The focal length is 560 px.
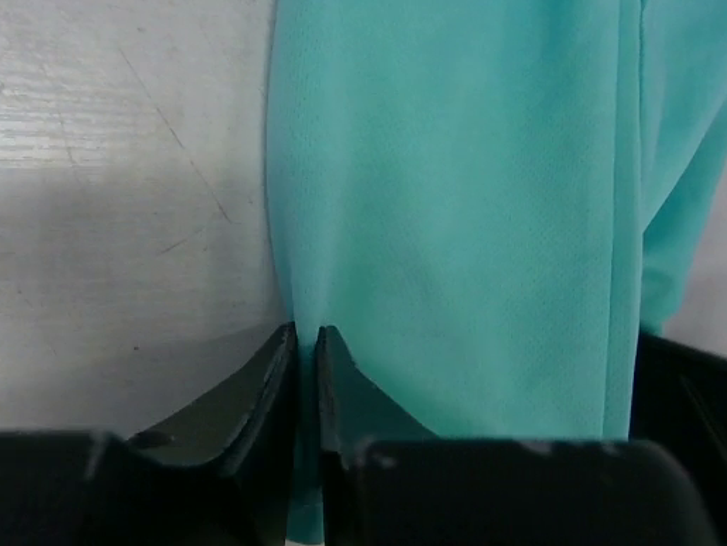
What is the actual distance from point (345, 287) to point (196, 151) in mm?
54

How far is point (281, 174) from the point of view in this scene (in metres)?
0.14

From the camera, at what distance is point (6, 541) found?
0.03 m

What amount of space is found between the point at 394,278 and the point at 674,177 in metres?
0.13

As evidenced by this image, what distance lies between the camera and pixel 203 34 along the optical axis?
0.428ft

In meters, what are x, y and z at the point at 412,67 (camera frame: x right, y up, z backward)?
(0.014, 0.058, -0.158)

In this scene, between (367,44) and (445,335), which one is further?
(445,335)

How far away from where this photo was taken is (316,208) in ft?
0.48

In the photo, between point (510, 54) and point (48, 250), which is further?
point (510, 54)

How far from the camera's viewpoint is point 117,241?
12.6 cm

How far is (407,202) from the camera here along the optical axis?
0.532 feet

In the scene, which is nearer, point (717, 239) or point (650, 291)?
point (650, 291)

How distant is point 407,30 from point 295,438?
0.11 metres

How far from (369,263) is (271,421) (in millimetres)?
78

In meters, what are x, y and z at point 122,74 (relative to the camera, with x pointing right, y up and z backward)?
(-0.055, 0.045, -0.122)

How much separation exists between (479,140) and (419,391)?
80mm

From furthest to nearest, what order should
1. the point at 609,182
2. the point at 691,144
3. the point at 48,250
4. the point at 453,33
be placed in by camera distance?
1. the point at 691,144
2. the point at 609,182
3. the point at 453,33
4. the point at 48,250

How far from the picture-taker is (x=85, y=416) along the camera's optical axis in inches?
4.97

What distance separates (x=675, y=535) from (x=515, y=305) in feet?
0.53

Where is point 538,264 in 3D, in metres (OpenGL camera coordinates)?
(0.058, 0.003, -0.189)

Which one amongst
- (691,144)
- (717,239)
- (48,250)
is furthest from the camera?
(717,239)

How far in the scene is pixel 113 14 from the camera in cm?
11.9

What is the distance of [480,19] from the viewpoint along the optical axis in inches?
6.62
